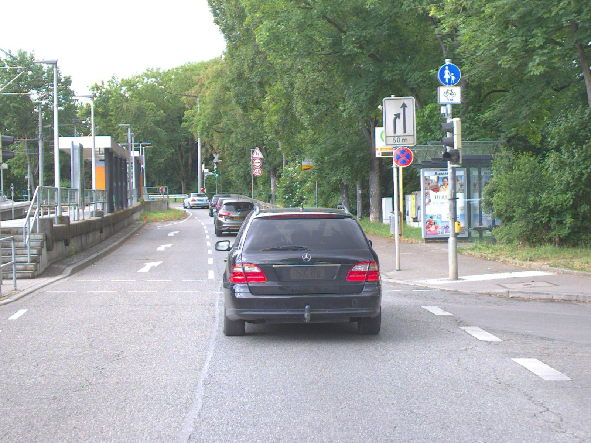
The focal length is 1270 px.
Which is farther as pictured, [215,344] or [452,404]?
[215,344]

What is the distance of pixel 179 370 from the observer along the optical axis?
11517mm

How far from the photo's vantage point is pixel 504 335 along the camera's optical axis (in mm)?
14553

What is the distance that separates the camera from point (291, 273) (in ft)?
42.8

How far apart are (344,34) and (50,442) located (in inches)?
1377

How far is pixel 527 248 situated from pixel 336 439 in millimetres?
22787

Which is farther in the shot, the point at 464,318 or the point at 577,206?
the point at 577,206

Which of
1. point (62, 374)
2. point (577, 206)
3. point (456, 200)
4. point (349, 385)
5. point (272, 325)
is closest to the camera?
point (349, 385)

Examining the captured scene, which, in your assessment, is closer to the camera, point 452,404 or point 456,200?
point 452,404

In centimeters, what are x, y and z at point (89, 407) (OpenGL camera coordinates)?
(-151, -136, -932)

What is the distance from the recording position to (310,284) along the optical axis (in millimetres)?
13061

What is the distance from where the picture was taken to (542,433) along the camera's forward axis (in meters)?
8.33

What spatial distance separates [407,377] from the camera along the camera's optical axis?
11037 millimetres

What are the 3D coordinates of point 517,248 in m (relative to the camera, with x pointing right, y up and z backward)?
(5.34, -0.65, -30.40)

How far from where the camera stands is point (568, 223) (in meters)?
29.7

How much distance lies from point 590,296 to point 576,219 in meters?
10.6

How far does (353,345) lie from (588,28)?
14533 millimetres

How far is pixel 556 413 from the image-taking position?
29.9ft

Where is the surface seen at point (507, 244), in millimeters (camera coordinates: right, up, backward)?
(5417, -573, -32248)

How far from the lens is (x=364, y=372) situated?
11.4 meters

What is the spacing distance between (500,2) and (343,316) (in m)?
15.0

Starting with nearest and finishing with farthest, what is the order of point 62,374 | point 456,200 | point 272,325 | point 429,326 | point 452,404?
point 452,404 < point 62,374 < point 272,325 < point 429,326 < point 456,200

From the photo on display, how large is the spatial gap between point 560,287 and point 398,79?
20.2 m
